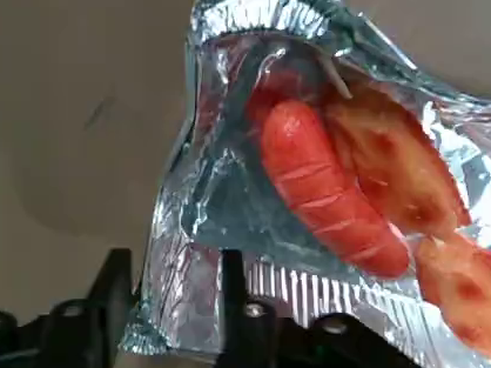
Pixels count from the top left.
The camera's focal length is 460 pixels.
What translation, sideways and vertical only, points the jaws at the ingredients at [352, 189]?
6.8 centimeters right and 2.2 centimeters up, then it's aligned.
what's the side-to-side gap from the fingers to the pan at [229, 179]
For the pan at [229, 179]: 1.9 centimeters right.
What's the vertical misalignment between the gripper heading and the pan at [229, 179], seen in the wrist cam?
Roughly 2.6 centimeters up.
Compute the distance along the gripper's forward axis from the finger tips to the ingredients at [352, 189].
Approximately 2.9 centimeters.
